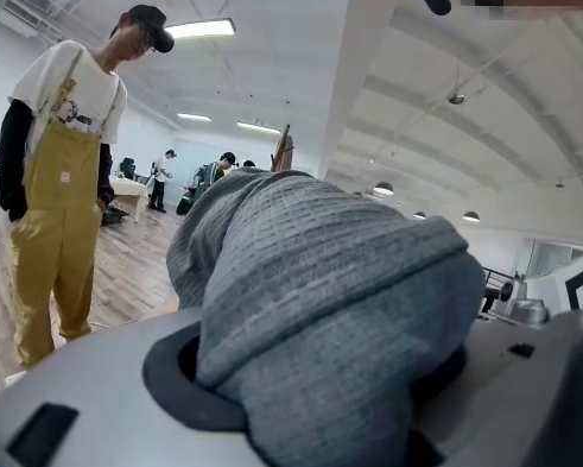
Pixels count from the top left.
What's the extra depth of the surface at (299, 150) beyond the surface at (384, 107), in m? -> ~2.3 meters
Which one is closer to the lens, the surface at (466, 187) or the surface at (441, 159), in this image? -> the surface at (441, 159)
In terms of depth, which comes first from the camera: the surface at (460, 114) or the surface at (418, 128)? -> the surface at (460, 114)
Give an estimate of the distance between the surface at (441, 159) and the surface at (449, 73). Use m. -> ~2.9 meters
